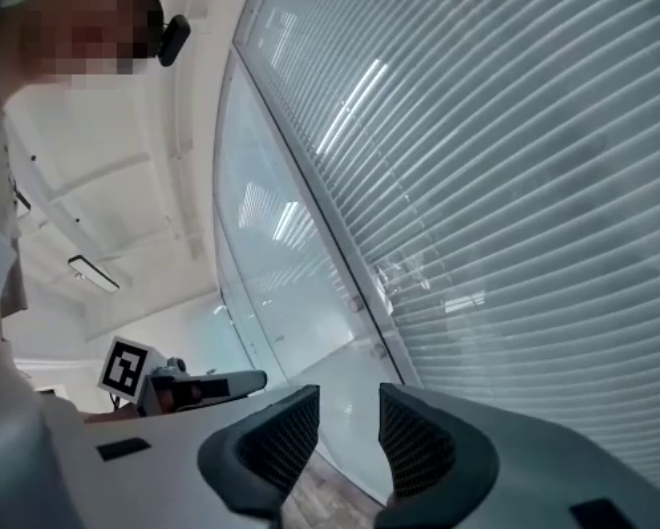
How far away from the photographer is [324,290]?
0.500 meters

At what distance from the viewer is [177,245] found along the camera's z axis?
333.7 centimetres

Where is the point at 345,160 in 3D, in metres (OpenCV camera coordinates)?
(0.028, -0.202, 0.369)

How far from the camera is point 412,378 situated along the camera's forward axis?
34.5 cm

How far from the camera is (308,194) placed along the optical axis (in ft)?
1.445

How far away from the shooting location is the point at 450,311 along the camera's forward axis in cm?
26.5

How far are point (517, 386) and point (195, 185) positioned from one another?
3571 millimetres

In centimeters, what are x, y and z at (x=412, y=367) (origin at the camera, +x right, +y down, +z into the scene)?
(16.2, 20.3, 34.5)

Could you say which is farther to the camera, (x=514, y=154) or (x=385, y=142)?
(x=385, y=142)

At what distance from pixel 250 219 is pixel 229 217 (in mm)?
496

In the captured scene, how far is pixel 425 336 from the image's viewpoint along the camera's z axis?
312mm

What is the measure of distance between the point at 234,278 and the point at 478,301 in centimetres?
176.8

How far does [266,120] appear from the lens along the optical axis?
1.674ft

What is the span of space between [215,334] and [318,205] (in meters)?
4.178

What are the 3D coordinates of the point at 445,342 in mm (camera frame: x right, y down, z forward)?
(188, 125, 279)

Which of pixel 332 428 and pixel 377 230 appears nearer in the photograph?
pixel 377 230

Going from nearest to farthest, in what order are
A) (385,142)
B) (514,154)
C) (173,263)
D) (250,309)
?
1. (514,154)
2. (385,142)
3. (250,309)
4. (173,263)

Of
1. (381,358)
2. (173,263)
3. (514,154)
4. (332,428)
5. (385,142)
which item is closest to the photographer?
(514,154)

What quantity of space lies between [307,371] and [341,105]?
92.9 cm

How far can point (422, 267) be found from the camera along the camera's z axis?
0.975 ft

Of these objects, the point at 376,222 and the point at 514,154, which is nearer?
the point at 514,154

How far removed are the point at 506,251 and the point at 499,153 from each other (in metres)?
0.115

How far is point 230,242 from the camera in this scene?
4.586ft
